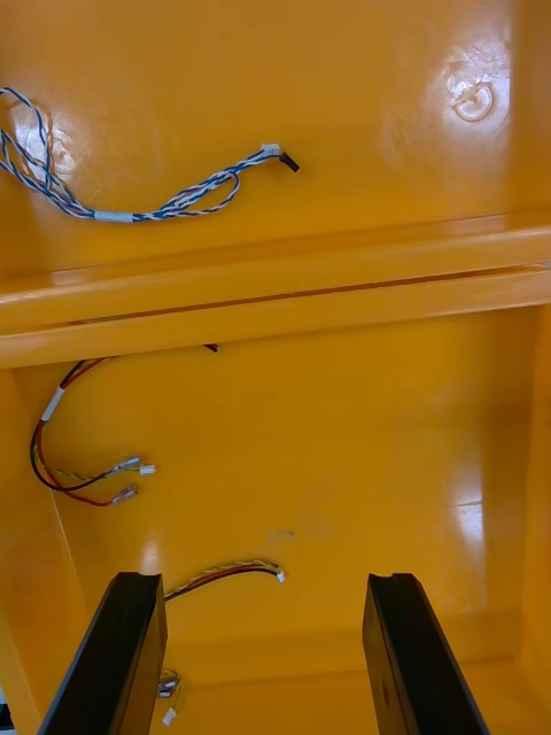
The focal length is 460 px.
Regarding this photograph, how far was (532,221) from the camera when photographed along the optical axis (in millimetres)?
206

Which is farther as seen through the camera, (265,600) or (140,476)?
(265,600)

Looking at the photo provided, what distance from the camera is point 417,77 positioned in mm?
220

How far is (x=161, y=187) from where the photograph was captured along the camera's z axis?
233 mm

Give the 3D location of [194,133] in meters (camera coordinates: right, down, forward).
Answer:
(-0.036, -0.117, 0.226)

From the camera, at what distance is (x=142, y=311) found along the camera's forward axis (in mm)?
187

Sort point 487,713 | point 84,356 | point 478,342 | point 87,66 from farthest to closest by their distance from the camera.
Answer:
point 487,713, point 478,342, point 87,66, point 84,356

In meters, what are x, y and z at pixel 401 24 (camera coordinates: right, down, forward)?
(0.065, -0.164, 0.214)

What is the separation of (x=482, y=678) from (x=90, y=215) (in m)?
0.40

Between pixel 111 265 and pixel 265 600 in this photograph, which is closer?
pixel 111 265

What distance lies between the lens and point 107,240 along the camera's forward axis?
9.44 inches

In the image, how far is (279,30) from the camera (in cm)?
21.4

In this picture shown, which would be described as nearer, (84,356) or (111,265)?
(84,356)

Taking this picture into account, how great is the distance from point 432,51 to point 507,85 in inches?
1.66

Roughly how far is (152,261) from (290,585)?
0.743ft

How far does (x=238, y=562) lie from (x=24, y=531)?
0.13m

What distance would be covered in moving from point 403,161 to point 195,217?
111 millimetres

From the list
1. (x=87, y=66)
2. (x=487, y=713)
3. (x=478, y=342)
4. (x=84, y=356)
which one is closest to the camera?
(x=84, y=356)

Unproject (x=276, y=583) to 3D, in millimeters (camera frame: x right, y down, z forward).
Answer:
(7, 146, 304)

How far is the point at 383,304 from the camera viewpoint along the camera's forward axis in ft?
0.61

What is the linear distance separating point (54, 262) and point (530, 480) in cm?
31.4

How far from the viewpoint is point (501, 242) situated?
17.9cm

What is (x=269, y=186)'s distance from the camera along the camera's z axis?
0.23 meters
